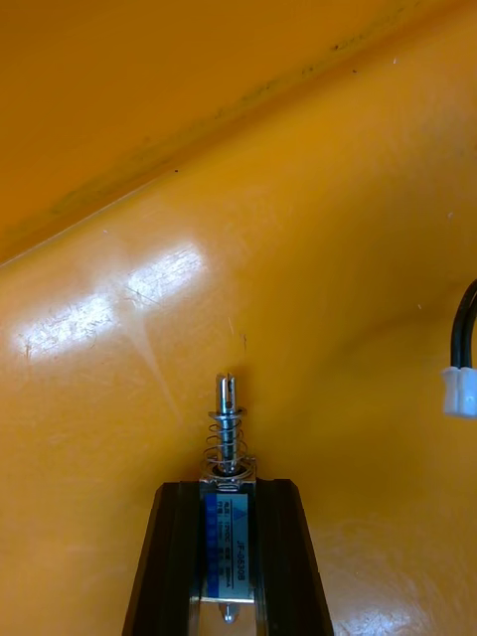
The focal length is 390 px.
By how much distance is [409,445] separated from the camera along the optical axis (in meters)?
0.10

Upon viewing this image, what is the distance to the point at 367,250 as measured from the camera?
0.329 ft

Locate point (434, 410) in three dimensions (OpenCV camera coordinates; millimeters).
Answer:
(53, 27, 101)

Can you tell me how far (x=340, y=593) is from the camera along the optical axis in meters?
0.10

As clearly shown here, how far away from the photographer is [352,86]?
0.10 m

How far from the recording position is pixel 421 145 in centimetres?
9.8

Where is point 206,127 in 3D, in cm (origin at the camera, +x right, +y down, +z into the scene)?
(-0.6, -4.5, 9.8)

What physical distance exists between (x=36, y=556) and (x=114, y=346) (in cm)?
6.5

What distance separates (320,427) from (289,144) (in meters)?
0.07

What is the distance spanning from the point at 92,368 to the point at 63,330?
0.01 metres

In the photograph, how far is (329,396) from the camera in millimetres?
102

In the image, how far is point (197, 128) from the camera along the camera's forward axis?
0.10 meters

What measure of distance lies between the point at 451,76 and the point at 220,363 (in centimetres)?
9.4

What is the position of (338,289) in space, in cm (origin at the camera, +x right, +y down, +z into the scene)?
(2.8, -0.5, 10.1)

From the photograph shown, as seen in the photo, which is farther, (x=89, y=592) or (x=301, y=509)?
(x=89, y=592)

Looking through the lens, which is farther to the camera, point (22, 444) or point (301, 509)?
point (22, 444)

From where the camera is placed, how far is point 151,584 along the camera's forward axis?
70 millimetres

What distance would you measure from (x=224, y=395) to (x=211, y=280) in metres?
0.03

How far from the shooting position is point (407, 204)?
3.90 inches

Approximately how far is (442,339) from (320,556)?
0.217ft
